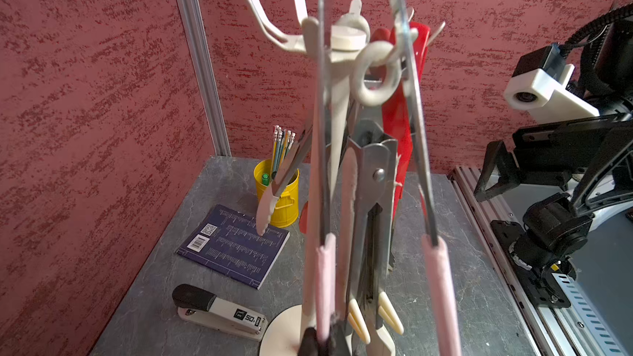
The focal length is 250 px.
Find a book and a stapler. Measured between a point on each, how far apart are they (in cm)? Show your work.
Book: pixel (224, 245), depth ≈ 50.6 cm
Stapler: pixel (202, 309), depth ≈ 37.4 cm
Gap in the image plane ≈ 7.0 cm
Depth gap = 50.6 - 37.4 = 13.2 cm
Straight-line distance = √(gap in the image plane² + depth gap²) = √(7.0² + 13.2²) = 14.9 cm
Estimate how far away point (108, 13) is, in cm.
35.8
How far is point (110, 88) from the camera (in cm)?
37.0
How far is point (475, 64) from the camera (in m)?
0.590
